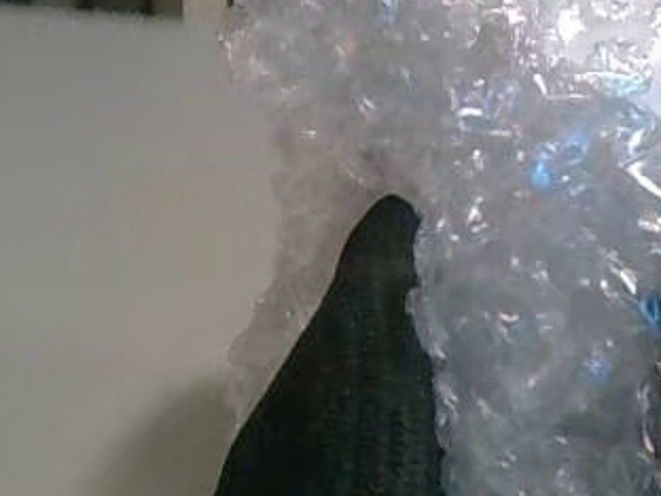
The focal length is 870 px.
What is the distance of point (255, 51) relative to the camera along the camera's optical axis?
0.353ft

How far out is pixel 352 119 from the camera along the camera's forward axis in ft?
0.318

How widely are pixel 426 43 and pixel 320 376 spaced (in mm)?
42

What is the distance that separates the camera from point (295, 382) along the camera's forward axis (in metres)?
0.069

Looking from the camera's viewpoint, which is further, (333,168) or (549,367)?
(333,168)

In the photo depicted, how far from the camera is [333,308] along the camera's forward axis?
7.7 cm

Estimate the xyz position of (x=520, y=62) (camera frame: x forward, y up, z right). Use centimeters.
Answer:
(9.0, 2.0, 2.0)

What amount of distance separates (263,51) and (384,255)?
3.7 cm

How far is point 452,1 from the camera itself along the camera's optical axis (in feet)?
0.312

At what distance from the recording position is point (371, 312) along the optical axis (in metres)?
0.075

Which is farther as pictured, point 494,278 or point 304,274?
point 304,274

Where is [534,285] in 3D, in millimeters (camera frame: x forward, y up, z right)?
(75, -3, 18)

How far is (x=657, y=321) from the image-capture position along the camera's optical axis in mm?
72

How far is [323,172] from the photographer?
0.336 ft

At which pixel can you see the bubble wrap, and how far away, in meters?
(537, 155), 0.083 meters

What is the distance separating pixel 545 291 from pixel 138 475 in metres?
0.163
